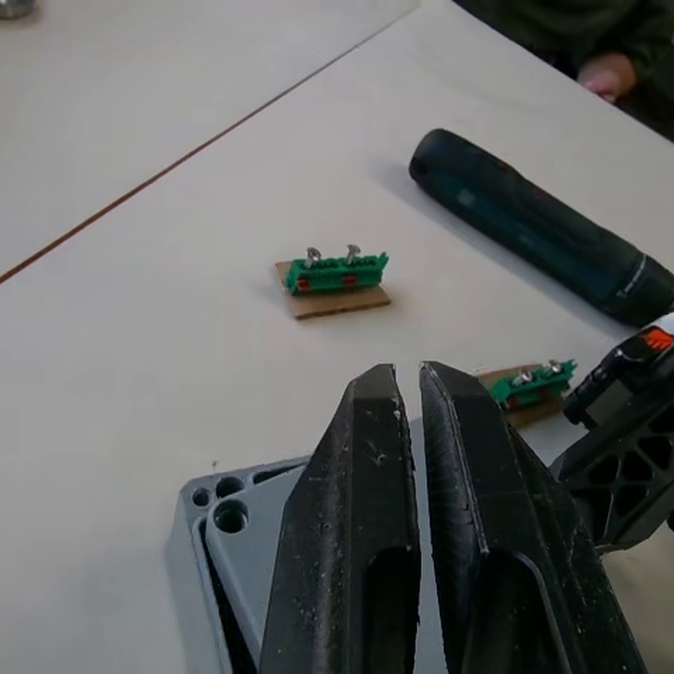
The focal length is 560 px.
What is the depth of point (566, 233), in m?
0.31
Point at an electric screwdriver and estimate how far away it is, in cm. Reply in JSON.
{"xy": [476, 186], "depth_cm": 31.6}
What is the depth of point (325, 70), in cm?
37.1
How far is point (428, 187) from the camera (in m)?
0.33
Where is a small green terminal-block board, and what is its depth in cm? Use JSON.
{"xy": [327, 274], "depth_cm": 24.2}
